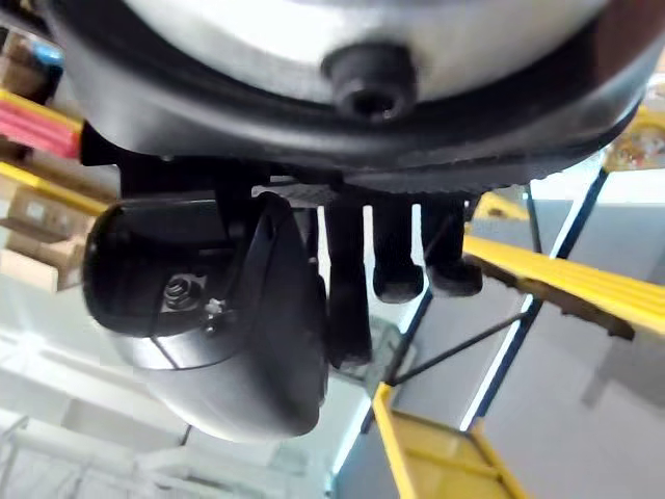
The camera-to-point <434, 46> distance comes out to 1.7 inches.
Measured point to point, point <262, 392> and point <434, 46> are 2.7 inches apart.
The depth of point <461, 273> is 5.4 inches.
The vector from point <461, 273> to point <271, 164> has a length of 4.1 inches.
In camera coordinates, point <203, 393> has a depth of 2.4 inches.
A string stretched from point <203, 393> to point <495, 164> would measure 2.9 inches.
